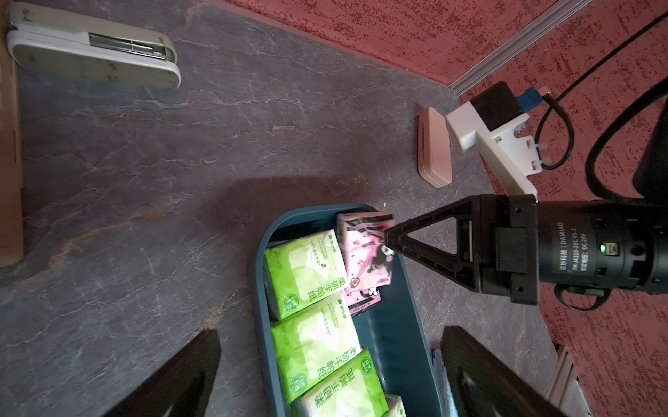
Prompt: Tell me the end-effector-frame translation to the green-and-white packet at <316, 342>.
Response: left by 0.5 in, then down by 3.5 in, then forward by 2.4 in

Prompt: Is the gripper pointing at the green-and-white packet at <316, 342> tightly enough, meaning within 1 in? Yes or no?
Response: no

